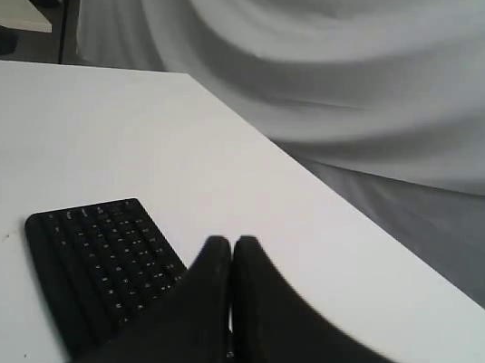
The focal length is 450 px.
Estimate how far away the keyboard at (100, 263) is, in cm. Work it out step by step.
True span ≈ 15.1 cm
Edge pixels: (43, 292), (161, 233)
Apparent span = √((161 - 43)² + (292 - 233)²) = 132 px
Distance from the camera = focal length × true span / apparent span = 450 × 15.1 / 132 = 51.5 cm
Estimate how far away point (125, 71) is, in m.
1.074
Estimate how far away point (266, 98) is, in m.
1.529
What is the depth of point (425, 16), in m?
1.134
